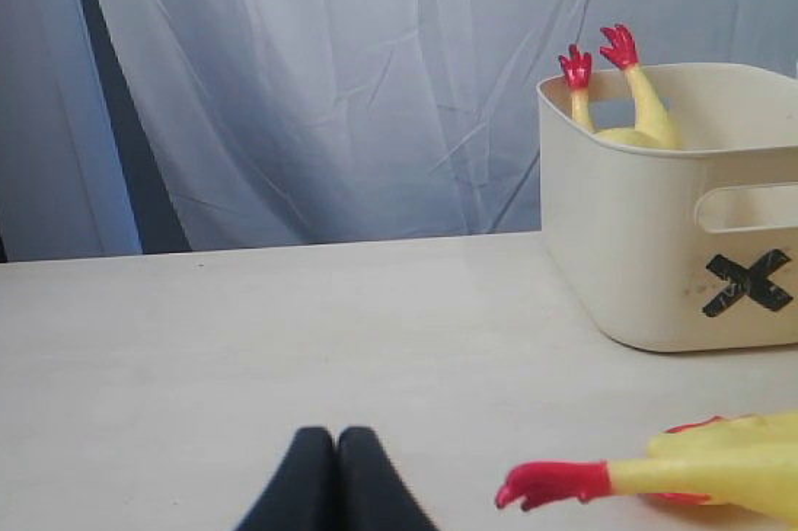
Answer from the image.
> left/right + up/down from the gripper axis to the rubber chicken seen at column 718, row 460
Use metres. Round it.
0.19 m to the right, 0.13 m down
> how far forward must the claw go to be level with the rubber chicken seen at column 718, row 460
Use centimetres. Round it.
about 20 cm
